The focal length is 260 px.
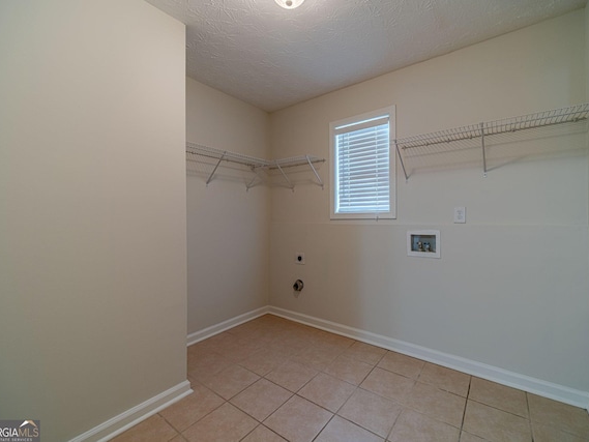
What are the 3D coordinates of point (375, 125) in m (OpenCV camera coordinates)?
(0.73, -0.86, 2.27)

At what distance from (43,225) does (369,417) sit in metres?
1.91

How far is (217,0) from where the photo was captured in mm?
1493

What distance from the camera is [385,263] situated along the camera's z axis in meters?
2.19

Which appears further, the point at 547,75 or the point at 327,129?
the point at 327,129

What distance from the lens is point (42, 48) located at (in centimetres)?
119

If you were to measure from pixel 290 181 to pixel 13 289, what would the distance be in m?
2.23

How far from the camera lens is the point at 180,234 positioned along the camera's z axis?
168cm

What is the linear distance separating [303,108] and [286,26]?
110 cm

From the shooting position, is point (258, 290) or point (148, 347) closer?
point (148, 347)

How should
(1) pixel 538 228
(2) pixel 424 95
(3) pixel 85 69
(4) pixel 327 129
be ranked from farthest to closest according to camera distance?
(4) pixel 327 129
(2) pixel 424 95
(1) pixel 538 228
(3) pixel 85 69

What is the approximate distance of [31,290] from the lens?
46.0 inches

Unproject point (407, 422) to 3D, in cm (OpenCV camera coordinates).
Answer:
(63, 111, 138)

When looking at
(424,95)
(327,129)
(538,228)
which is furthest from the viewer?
(327,129)

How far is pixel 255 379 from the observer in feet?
5.94

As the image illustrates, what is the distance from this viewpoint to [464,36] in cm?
171

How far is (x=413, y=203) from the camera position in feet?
6.74

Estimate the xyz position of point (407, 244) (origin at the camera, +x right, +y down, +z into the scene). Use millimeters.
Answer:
(940, 198, 2074)

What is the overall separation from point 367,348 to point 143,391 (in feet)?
5.44

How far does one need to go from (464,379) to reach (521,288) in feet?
2.42

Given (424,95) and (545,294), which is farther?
(424,95)

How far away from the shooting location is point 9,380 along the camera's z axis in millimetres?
1127

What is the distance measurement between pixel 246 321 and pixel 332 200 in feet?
5.26
